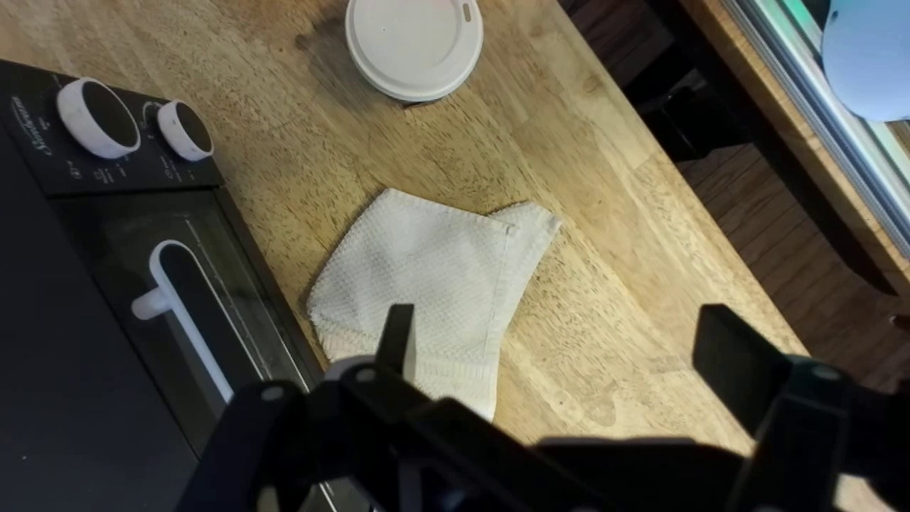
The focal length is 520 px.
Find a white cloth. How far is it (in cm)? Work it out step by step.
Position in the image: (441, 258)
Edge pixels: (336, 249), (513, 312)
Span in pixels = √((513 − 336)² + (312 − 249)²) = 188 px
True span ≈ 17.0 cm
Depth = focal length × true span / span in pixels = 520 × 17.0 / 188 = 47.0 cm
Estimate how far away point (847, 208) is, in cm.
57.7
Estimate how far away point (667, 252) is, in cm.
49.9
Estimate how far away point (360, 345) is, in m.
0.462
